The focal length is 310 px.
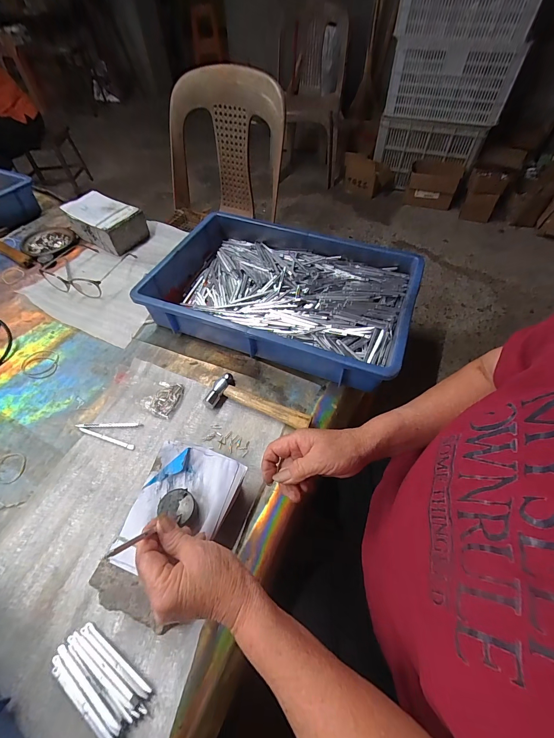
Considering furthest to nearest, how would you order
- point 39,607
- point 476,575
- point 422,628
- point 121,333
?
point 121,333
point 39,607
point 422,628
point 476,575

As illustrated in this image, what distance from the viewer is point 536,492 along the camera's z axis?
192 mm

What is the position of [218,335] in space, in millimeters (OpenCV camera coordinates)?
(-98, -56, 521)

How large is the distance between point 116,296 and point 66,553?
0.434 metres

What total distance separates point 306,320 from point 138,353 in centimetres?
28.5

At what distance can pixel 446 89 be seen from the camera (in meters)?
1.255

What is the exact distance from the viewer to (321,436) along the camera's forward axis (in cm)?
33.4

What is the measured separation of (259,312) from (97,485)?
347 millimetres

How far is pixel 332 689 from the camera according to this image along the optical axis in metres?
0.226

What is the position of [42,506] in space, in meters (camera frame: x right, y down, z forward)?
(-0.281, 0.165, 0.376)

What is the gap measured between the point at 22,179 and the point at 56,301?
0.388 m

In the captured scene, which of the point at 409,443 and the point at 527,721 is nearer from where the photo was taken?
the point at 527,721

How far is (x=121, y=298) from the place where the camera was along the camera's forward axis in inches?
23.59

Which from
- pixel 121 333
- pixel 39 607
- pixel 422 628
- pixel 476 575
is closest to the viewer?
pixel 476 575

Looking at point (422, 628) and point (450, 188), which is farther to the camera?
point (450, 188)

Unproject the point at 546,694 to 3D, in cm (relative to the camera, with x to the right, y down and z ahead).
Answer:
(12.9, 15.6, 15.0)

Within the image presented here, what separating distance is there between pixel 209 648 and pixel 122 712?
0.266 feet

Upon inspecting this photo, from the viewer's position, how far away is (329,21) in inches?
47.09

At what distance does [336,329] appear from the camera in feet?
1.649

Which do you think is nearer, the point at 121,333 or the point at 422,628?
the point at 422,628

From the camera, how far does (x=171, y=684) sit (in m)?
0.286

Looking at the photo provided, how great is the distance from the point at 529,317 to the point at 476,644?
135.5cm

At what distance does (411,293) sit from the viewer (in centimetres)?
49.8
